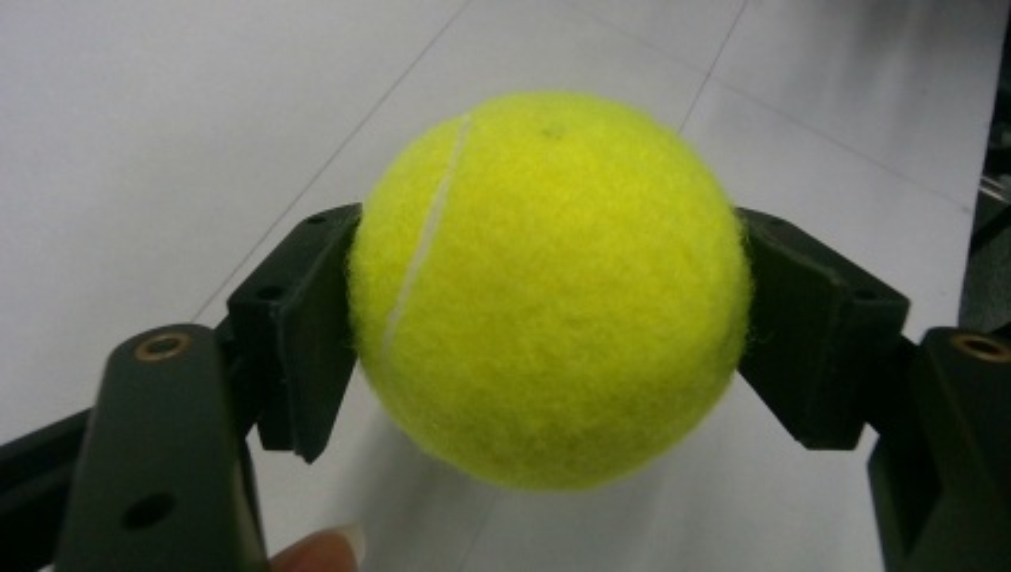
Prompt: Grasp planning: width of the tennis ball?
Response: 6.9 cm.

Prompt: How far from the camera would you say the tennis ball is?
Response: 7.5 cm.

